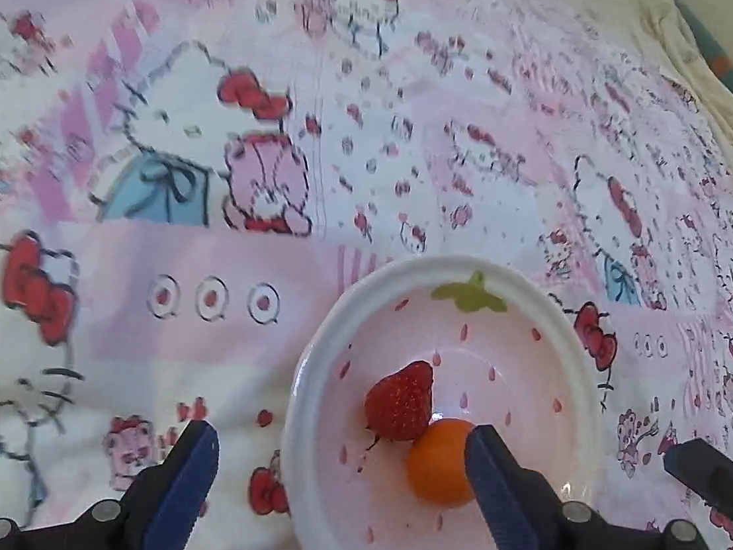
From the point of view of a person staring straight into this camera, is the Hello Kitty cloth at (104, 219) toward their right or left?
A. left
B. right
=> B.
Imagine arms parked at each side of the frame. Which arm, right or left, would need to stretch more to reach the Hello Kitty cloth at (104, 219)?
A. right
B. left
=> A.
